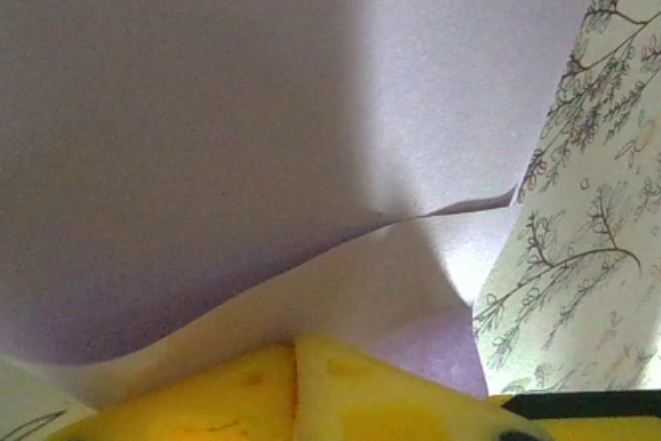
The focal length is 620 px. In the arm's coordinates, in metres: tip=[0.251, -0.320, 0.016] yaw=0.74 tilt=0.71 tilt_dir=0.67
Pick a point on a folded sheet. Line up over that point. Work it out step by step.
Folded sheet: at (133, 43)
Spot straight below the gripper: (288, 363)
Gap right in the picture ≈ -0.017 m
Gap up in the picture ≈ 0.055 m
Picture right, in the arm's axes = (cos(yaw), sin(yaw)) = (cos(0.74), sin(0.74)) = (0.738, 0.674)
Picture up, in the arm's axes = (-sin(yaw), cos(yaw)) = (-0.674, 0.738)
Move = gap right × picture right + gap up × picture up = -0.017 × (0.738, 0.674) + 0.055 × (-0.674, 0.738) = (-0.050, 0.029) m
Target = tip + move = (0.251, -0.320) + (-0.050, 0.029) = (0.201, -0.291) m
Length of the move = √((-0.050)² + 0.029²) = 0.058 m
Lined up before moving (within 0.02 m)? 0.058 ≥ 0.02, so no
